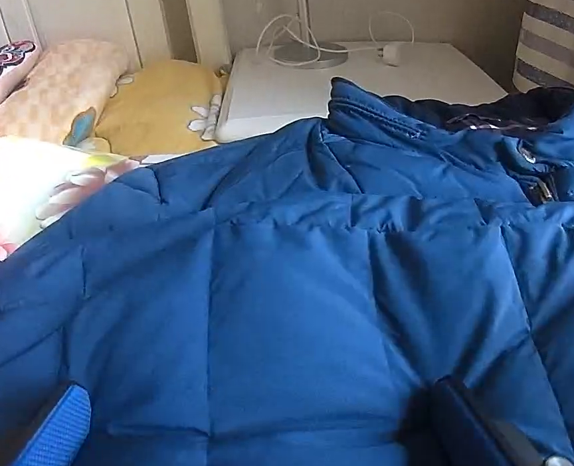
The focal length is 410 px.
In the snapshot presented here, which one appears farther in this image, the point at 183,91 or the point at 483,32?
the point at 483,32

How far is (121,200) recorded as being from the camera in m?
0.190

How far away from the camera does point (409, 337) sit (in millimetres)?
117

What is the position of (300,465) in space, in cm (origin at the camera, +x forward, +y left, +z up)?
(8.9, -0.4, -5.7)

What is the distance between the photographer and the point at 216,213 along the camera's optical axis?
15.3 cm

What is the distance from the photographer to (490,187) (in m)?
0.185

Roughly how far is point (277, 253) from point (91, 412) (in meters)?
0.077

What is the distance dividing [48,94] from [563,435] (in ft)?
2.508

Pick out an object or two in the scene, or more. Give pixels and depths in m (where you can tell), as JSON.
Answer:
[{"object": "white nightstand", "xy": [361, 79]}, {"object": "large blue quilted jacket", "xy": [327, 285], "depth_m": 0.127}]

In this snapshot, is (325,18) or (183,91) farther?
(325,18)

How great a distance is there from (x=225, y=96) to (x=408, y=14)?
481mm

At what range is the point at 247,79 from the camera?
71.5cm

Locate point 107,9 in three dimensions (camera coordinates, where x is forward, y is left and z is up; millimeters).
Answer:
(734, 377, 498)

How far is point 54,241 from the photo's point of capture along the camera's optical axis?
15.2cm

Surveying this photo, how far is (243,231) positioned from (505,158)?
149 mm

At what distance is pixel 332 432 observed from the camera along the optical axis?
96 millimetres

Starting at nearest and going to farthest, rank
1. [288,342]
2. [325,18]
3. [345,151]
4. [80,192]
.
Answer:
[288,342] < [345,151] < [80,192] < [325,18]

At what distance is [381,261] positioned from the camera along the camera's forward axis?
0.135 m
